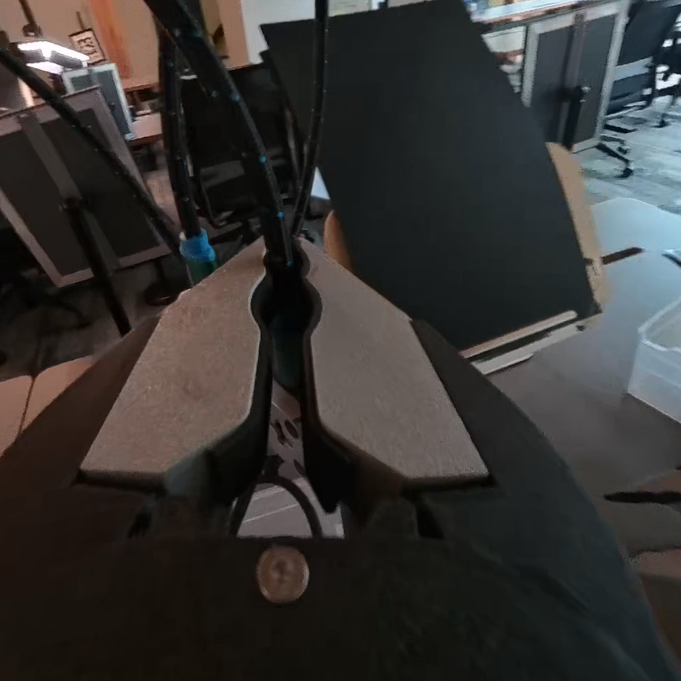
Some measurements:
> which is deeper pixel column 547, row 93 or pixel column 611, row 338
pixel column 547, row 93
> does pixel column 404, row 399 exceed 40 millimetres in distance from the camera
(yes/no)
yes
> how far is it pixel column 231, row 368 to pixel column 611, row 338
696 millimetres
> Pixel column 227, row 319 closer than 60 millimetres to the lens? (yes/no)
no
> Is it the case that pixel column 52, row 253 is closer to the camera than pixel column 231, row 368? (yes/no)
no
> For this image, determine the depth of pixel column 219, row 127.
1591 millimetres
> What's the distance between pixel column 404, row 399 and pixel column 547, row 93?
1086 millimetres
